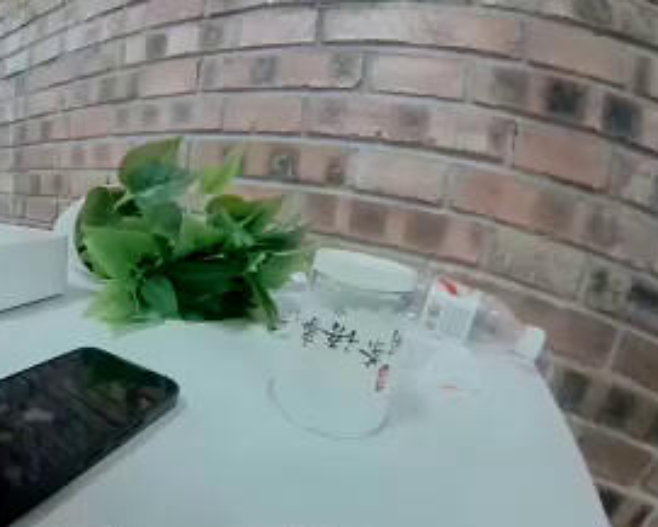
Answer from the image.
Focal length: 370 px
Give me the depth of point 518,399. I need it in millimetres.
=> 289 mm
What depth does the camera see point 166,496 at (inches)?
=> 4.3 in
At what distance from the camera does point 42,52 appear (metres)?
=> 0.621 m
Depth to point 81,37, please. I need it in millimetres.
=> 584 mm
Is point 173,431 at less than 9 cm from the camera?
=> no
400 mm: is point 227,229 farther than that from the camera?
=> no
